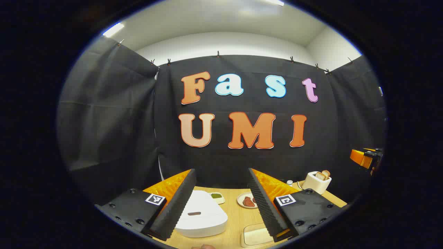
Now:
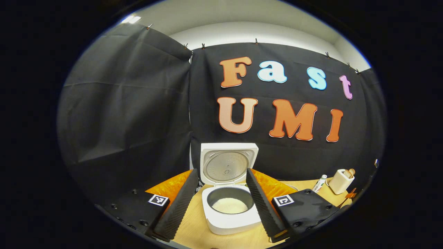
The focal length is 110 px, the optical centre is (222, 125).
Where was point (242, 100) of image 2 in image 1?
[200, 116]
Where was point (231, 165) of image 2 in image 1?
hidden
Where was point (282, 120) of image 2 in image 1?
[240, 132]
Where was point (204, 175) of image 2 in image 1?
hidden
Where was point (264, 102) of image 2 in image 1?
[221, 116]
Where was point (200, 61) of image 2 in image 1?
[165, 78]
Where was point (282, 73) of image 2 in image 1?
[239, 85]
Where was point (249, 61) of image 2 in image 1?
[208, 76]
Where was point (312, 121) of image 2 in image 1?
[271, 129]
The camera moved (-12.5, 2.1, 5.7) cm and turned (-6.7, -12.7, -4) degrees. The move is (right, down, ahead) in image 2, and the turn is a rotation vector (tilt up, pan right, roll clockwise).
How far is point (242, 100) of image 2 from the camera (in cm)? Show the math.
In image 1: (200, 116)
Lens distortion: too large to triangulate
Depth: about 80.9 cm
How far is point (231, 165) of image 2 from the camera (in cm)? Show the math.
In image 1: hidden, so can't triangulate
Depth: about 43.4 cm
